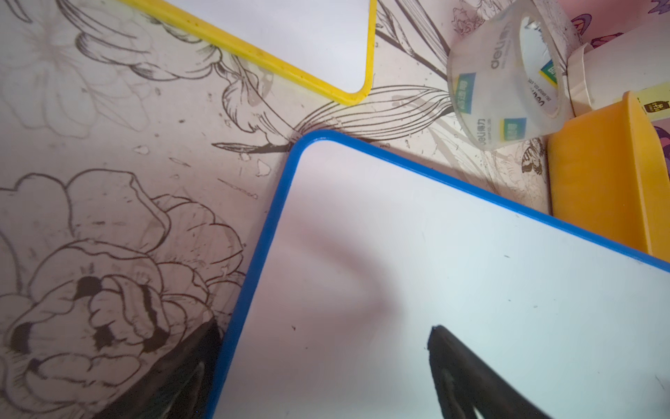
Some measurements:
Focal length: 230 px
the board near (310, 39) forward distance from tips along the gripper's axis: 3 in
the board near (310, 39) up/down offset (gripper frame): 4 in up
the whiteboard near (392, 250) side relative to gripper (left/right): right
